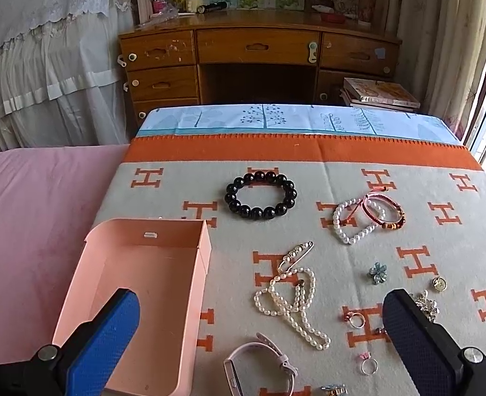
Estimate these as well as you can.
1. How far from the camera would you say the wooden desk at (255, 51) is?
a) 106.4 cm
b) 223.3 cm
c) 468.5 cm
a) 106.4 cm
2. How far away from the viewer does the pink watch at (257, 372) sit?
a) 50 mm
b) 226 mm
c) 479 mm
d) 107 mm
b) 226 mm
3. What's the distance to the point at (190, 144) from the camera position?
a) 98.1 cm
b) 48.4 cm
b) 48.4 cm
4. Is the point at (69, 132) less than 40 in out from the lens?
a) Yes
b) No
b) No
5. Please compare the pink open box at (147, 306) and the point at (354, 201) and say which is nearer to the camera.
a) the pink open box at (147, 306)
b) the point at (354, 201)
a) the pink open box at (147, 306)
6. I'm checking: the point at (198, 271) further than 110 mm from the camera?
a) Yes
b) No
a) Yes
